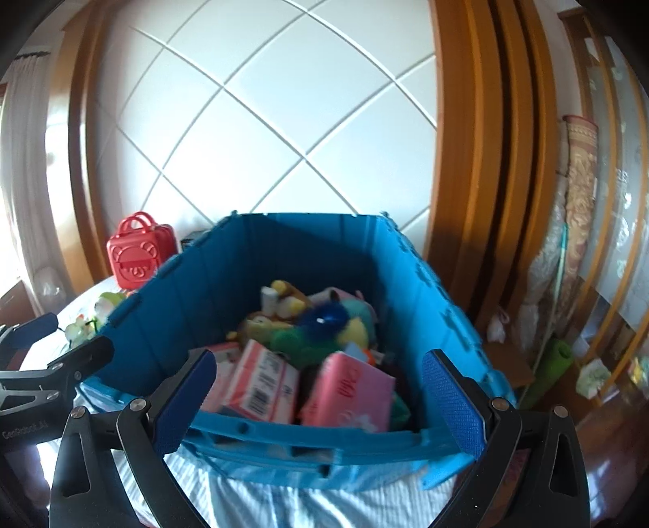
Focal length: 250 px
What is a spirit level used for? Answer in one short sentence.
A spirit level is used to check whether a surface is perfectly horizontal or vertical.

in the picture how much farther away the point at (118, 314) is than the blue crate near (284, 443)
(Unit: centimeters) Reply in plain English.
The point at (118, 314) sits 9.0 cm further back.

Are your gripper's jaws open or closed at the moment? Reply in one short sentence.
My gripper's jaws are open.

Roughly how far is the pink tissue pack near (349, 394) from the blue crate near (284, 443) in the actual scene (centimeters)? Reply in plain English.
About 12.3 cm.

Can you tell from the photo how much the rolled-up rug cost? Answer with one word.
No

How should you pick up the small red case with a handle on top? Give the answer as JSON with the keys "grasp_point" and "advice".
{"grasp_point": "top handle", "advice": "Close gently around the handle and lift slowly, keeping the case upright."}

